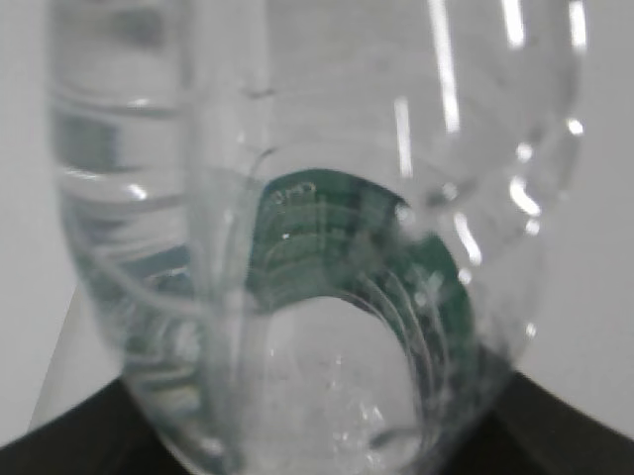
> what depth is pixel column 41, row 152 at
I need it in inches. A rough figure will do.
18 inches.
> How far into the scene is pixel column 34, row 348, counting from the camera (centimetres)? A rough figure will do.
Pixel column 34, row 348 sits about 44 centimetres away.
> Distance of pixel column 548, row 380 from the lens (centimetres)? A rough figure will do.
Roughly 35 centimetres from the viewpoint.
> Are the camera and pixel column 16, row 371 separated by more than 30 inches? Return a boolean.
false
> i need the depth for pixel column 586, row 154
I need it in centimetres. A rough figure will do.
It's 37 centimetres away.
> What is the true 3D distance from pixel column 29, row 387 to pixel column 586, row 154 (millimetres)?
It comes to 496 millimetres.
